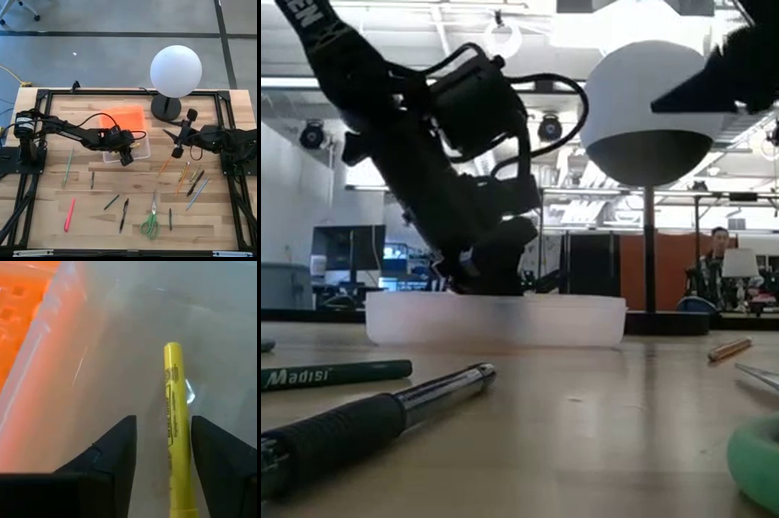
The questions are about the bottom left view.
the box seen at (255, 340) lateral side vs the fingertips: right
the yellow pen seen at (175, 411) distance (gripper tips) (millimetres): 9
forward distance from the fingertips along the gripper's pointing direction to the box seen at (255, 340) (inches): 1.6
